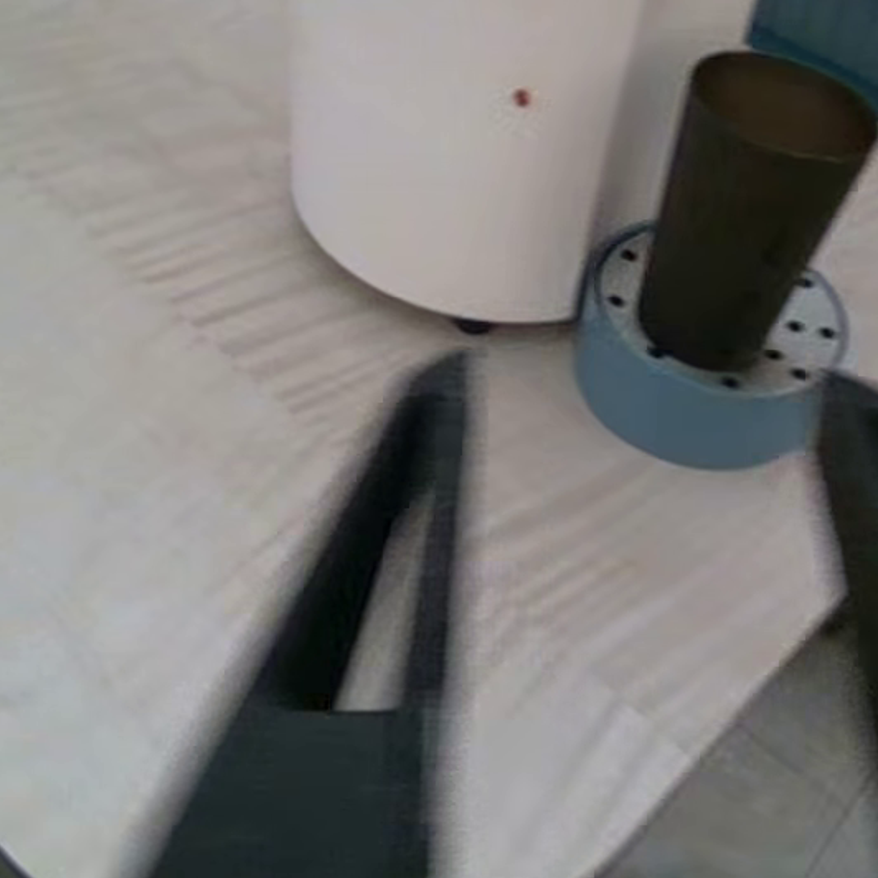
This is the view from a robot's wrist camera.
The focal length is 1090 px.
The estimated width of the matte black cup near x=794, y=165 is 6 cm.
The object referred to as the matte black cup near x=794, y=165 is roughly 13 cm long.
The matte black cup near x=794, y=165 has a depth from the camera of 39 cm.
